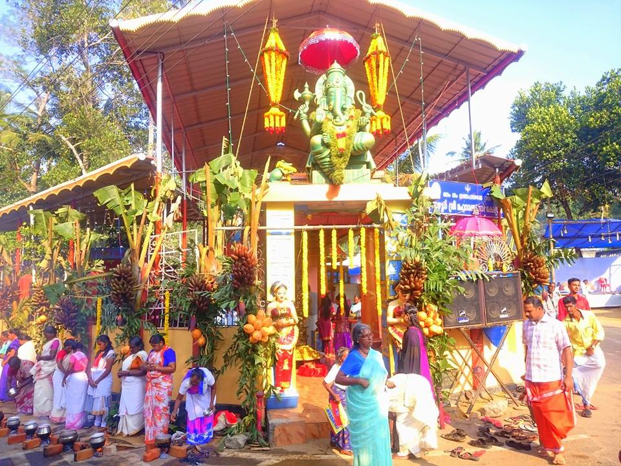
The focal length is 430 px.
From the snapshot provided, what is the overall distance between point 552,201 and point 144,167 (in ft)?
80.2

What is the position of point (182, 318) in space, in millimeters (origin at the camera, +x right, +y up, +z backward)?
(-2104, -1412, -7023)

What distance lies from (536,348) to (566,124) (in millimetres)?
21486

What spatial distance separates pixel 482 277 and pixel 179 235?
723 cm

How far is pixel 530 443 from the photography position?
5418 millimetres

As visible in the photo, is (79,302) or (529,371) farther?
(79,302)

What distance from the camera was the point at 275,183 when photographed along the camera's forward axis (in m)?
6.88

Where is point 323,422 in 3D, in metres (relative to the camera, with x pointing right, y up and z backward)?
(0.18, -2.54, -5.73)

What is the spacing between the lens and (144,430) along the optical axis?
246 inches

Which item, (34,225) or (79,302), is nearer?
(79,302)

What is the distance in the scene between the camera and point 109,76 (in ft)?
71.5

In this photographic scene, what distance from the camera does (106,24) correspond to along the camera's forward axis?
21.2 m

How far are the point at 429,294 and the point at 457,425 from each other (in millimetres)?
1979

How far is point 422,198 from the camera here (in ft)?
21.8

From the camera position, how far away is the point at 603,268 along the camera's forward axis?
23.8m

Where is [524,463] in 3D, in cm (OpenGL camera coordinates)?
(247, -265, -492)

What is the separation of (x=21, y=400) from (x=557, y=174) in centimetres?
2471

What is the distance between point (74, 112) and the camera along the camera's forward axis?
19719mm

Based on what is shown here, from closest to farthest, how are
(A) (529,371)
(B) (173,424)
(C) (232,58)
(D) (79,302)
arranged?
(A) (529,371)
(B) (173,424)
(D) (79,302)
(C) (232,58)

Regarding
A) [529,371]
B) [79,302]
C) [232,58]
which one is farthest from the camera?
[232,58]

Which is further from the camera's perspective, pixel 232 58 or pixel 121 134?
pixel 121 134

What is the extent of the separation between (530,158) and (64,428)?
79.4ft

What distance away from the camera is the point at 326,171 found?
23.5ft
